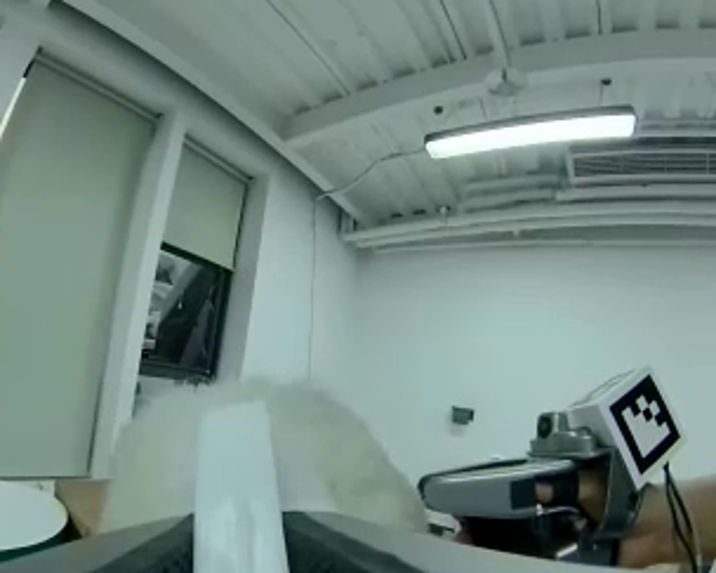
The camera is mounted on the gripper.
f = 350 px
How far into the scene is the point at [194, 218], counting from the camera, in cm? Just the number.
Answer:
210.7
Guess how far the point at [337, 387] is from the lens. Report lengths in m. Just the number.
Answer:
3.245
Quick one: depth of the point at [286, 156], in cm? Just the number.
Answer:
251.6
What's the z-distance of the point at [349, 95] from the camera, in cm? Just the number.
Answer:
221.8
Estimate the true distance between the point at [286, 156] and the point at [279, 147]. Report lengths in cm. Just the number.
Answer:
10.3
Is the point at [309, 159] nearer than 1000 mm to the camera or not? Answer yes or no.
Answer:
no
